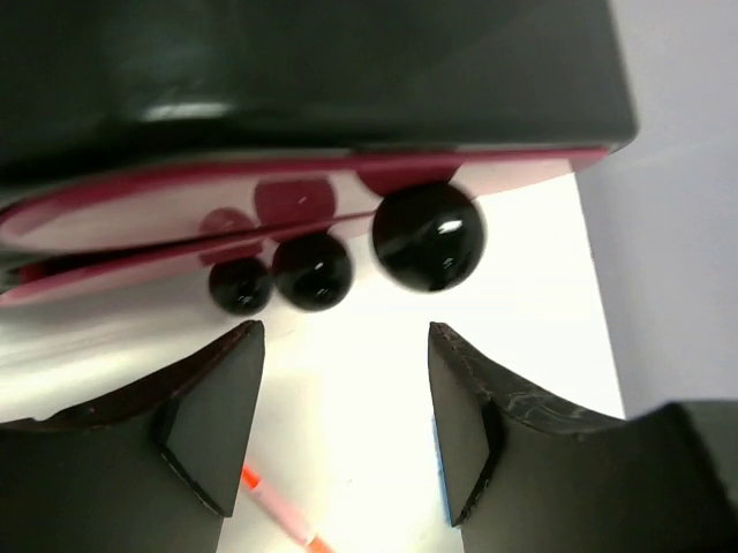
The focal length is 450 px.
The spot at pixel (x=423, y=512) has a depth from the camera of 0.310 meters.
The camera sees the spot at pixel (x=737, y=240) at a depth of 0.469 meters.
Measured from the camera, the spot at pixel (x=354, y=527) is 0.274 meters away.
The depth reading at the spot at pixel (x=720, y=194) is 0.473 meters.
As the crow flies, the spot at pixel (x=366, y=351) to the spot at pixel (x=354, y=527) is 0.106 meters.
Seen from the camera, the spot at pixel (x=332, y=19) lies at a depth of 0.066 meters.
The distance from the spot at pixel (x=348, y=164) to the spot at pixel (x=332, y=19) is 0.021 meters.
